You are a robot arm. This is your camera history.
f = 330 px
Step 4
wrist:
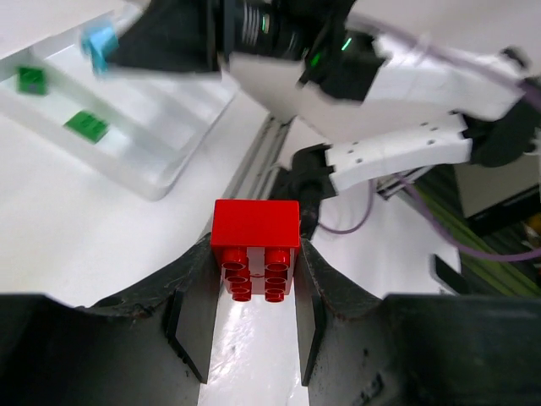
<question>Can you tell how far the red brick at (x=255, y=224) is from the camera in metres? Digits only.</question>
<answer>0.121</answer>
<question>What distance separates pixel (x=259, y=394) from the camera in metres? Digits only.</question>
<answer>0.437</answer>
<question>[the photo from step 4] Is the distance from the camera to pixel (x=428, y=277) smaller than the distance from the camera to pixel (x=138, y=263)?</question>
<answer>No</answer>
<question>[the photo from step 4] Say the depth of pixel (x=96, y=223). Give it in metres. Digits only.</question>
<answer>0.431</answer>
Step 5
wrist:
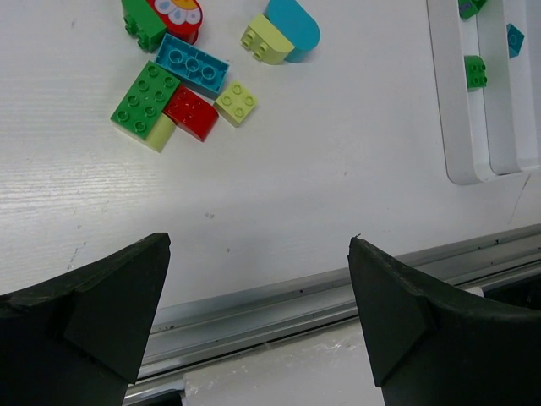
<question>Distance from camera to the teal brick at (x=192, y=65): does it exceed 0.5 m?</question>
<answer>No</answer>
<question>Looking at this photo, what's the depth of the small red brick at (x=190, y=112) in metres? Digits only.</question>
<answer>0.311</answer>
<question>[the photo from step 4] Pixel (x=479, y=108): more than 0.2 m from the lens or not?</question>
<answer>Yes</answer>
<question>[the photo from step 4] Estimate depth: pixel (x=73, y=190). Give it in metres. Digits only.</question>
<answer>0.435</answer>
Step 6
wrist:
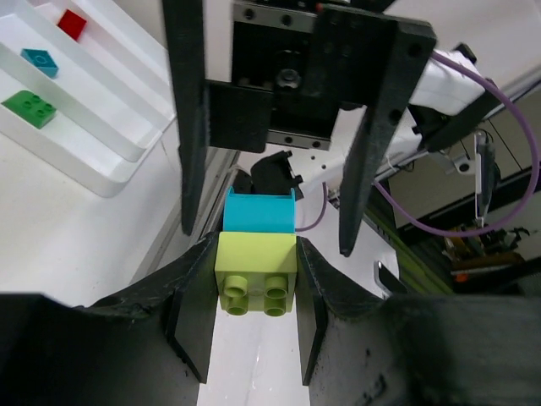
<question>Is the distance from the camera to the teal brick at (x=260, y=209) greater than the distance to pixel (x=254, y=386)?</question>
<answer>No</answer>
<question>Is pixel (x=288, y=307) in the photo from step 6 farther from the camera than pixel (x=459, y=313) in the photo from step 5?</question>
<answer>Yes</answer>
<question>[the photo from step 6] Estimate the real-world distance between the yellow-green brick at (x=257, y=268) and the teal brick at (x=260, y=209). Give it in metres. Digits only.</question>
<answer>0.030</answer>
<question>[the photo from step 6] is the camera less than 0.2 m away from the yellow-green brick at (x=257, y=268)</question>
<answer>Yes</answer>
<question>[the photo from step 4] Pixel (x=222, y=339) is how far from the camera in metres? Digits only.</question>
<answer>0.445</answer>
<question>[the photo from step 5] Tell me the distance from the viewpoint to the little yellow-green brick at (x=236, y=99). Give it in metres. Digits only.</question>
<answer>0.325</answer>
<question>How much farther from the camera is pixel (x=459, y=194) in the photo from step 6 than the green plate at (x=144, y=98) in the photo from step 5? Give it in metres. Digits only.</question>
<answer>3.001</answer>
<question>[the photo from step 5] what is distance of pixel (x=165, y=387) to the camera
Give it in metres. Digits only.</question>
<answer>0.322</answer>
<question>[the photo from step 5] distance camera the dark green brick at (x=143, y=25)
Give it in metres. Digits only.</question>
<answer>0.285</answer>
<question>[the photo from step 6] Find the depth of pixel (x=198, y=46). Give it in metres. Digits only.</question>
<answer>0.168</answer>
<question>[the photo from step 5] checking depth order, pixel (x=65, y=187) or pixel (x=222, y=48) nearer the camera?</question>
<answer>pixel (x=65, y=187)</answer>
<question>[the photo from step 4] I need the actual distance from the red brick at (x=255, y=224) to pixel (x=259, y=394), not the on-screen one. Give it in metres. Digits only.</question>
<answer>0.399</answer>
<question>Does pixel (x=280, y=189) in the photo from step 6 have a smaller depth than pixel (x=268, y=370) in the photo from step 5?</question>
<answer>No</answer>
